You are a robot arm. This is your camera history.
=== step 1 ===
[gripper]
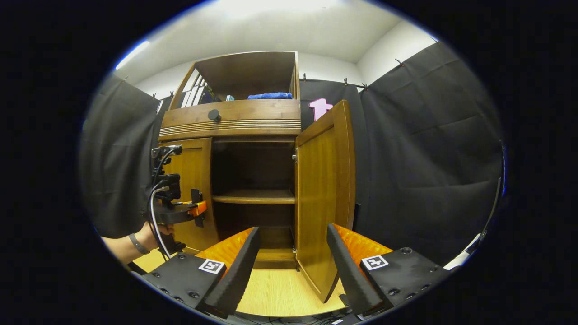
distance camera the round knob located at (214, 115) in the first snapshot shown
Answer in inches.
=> 14.7 in
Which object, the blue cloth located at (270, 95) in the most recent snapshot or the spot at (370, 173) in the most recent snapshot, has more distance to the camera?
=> the spot at (370, 173) in the most recent snapshot
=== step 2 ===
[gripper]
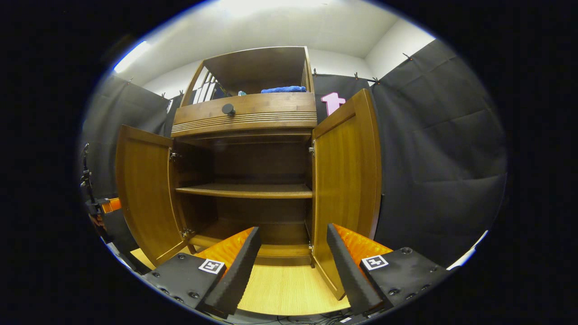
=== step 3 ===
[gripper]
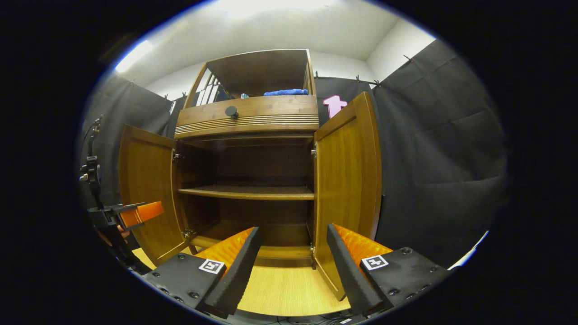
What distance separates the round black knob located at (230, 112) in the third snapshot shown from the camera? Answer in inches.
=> 15.3 in
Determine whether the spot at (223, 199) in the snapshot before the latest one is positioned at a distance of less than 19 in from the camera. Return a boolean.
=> false
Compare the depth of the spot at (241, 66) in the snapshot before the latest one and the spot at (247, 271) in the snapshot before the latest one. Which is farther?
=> the spot at (241, 66) in the snapshot before the latest one
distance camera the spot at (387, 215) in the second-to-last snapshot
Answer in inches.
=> 31.3 in
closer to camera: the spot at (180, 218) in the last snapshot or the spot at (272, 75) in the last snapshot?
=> the spot at (180, 218) in the last snapshot
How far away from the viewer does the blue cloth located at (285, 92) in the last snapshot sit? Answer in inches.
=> 18.1 in
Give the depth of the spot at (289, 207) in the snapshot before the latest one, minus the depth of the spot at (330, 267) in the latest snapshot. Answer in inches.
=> 19.1 in
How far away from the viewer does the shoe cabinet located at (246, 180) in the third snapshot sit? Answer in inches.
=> 31.0 in
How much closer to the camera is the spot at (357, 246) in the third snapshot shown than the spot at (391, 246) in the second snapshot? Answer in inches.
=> 23.1 in
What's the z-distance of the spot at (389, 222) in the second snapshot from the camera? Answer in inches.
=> 30.1 in
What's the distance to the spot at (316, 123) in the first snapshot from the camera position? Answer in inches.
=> 10.2 in
